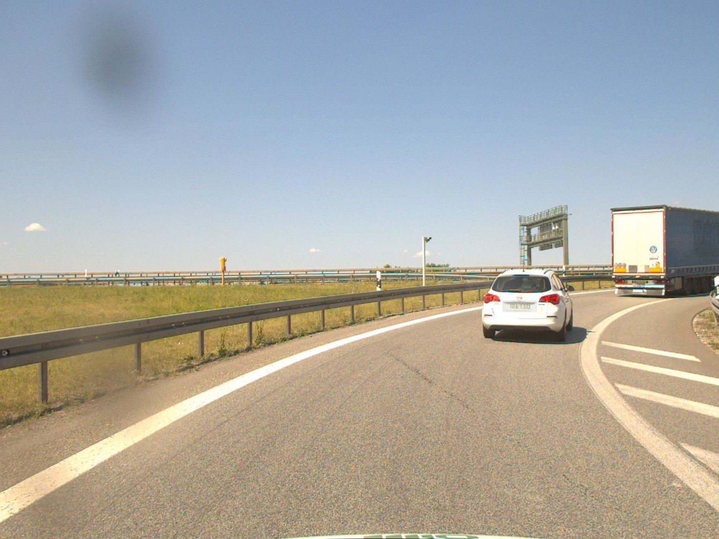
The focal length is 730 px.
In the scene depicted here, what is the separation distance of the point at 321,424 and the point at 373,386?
2.46 m

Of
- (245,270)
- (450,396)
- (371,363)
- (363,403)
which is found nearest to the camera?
(363,403)

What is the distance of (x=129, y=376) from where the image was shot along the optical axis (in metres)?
9.87

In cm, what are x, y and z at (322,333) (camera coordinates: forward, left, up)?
(1578, 80, -134)

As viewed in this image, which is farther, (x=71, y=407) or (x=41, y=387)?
(x=41, y=387)

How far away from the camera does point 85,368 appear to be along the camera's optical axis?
1083 centimetres

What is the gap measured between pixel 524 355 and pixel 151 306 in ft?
53.3

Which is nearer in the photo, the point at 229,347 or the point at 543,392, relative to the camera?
the point at 543,392

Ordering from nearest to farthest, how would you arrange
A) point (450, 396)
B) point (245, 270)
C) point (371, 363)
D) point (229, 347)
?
1. point (450, 396)
2. point (371, 363)
3. point (229, 347)
4. point (245, 270)

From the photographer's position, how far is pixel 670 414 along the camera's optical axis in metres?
7.88

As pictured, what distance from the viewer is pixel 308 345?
13805mm

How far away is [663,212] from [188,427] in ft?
97.8

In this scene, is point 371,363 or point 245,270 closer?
point 371,363

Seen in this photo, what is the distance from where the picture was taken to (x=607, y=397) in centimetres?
882

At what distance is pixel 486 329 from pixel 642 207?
2068 cm

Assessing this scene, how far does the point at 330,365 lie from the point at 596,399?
13.7 ft

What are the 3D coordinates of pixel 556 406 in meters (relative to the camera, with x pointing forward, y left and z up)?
(8.19, -2.24, -1.49)

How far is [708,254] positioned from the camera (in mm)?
36541

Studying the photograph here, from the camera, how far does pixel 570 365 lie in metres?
11.6

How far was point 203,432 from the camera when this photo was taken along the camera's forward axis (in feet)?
21.5

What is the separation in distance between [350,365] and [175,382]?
2788 millimetres

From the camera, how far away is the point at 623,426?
23.4ft

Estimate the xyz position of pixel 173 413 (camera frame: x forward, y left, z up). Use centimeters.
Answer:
(742, 188, -139)
